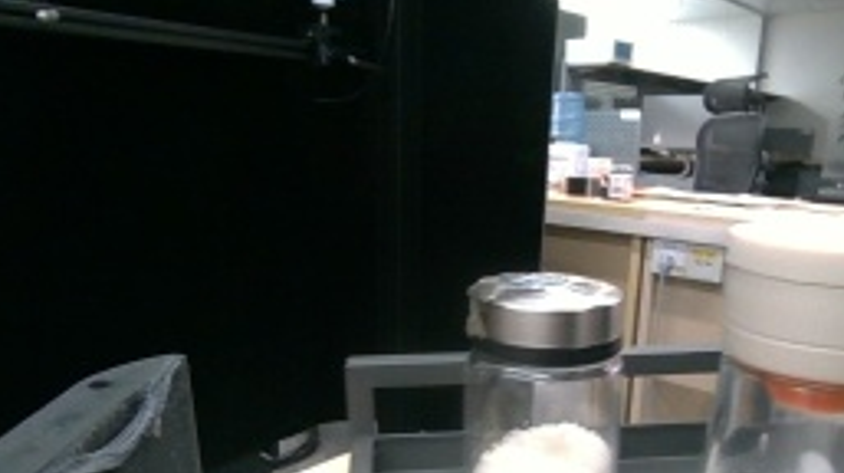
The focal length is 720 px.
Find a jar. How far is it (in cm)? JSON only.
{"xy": [543, 399], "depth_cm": 23.1}
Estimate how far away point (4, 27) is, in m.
1.030
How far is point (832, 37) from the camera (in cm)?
451.2
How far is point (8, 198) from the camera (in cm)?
108.9
